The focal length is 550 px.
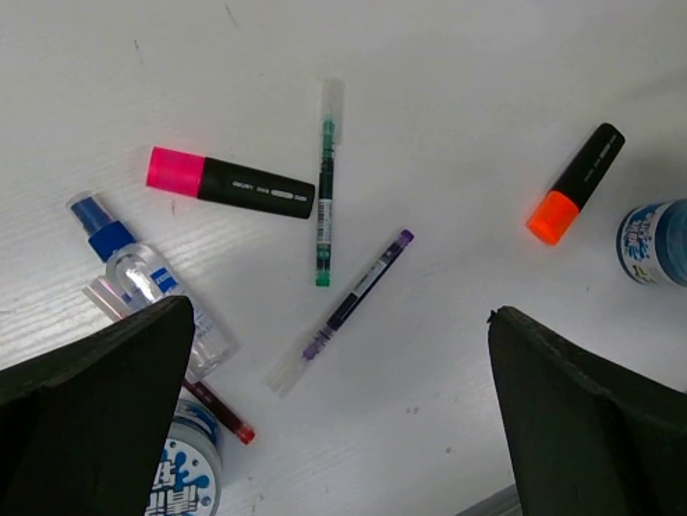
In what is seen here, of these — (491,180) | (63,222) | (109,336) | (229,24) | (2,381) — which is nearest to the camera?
(2,381)

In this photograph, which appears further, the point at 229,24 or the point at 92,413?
the point at 229,24

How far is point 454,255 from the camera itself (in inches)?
15.44

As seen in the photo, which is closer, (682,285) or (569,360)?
(569,360)

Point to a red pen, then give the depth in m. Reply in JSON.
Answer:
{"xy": [220, 412], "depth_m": 0.353}

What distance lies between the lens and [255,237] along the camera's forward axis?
0.364 m

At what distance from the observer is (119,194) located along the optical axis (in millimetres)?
347

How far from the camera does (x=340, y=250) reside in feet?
1.231

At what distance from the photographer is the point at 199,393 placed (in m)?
0.351

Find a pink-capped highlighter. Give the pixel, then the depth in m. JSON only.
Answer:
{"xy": [232, 181], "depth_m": 0.346}

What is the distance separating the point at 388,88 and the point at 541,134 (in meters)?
0.123

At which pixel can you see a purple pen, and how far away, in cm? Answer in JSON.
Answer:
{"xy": [356, 299], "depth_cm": 36.9}

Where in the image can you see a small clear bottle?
(137, 276)

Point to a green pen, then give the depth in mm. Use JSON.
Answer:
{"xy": [323, 184], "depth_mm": 367}

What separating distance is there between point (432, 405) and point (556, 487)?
298 mm

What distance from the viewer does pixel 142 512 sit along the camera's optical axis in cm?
12.2

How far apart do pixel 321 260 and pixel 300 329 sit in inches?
1.92

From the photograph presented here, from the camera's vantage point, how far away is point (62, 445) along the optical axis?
0.089 meters

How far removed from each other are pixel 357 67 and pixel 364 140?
0.167ft

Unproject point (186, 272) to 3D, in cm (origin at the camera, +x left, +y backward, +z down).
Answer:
(10.1, -35.5, 0.9)

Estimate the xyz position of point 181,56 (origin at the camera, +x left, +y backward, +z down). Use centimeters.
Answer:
(10.5, -35.6, -13.1)

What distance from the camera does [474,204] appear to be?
0.396 metres
